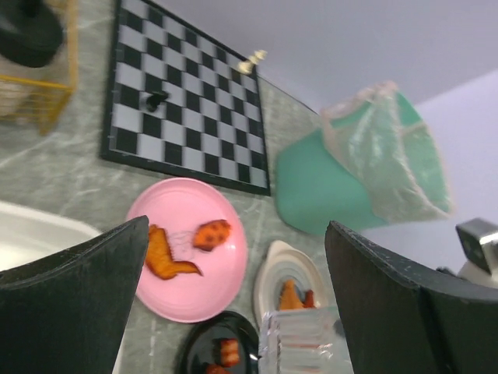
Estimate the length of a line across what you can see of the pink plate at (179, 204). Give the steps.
Actual span ≈ 19.8 cm
Edge pixels: (180, 178), (197, 321)
Span in the image = √((197 − 180)² + (321 − 178)²) = 144 px
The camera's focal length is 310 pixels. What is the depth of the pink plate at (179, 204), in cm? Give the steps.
Depth = focal length × actual span ÷ span in the image = 310 × 19.8 ÷ 144 = 42.6 cm
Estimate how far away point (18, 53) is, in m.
0.23
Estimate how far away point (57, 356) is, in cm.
8.1
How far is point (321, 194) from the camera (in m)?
0.53
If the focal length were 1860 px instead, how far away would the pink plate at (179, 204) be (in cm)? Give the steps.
Depth = focal length × actual span ÷ span in the image = 1860 × 19.8 ÷ 144 = 255.8 cm
